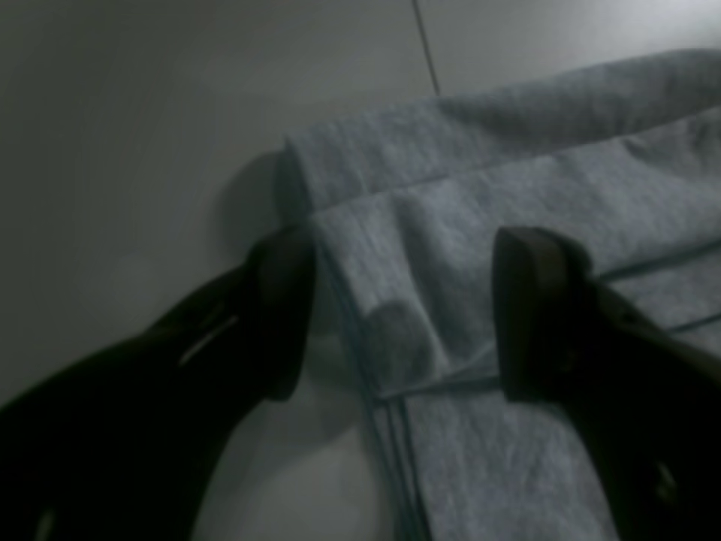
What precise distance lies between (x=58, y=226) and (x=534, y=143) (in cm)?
17.0

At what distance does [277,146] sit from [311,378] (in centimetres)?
8.5

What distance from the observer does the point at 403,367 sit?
140 mm

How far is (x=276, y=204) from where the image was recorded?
15.2 cm

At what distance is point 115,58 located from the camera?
0.144m

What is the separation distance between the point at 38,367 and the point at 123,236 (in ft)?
0.162

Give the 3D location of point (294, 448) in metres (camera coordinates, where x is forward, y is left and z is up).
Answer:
(0.156, 0.024, -0.067)

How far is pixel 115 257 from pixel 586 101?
189 mm

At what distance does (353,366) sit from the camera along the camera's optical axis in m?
0.155

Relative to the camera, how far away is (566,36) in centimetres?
17.2

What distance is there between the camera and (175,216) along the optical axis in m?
0.149

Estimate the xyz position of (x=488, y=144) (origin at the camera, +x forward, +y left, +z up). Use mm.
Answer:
(153, -50, 49)

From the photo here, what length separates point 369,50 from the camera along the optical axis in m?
0.153

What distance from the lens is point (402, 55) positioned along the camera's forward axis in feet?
0.507

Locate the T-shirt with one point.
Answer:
(603, 149)
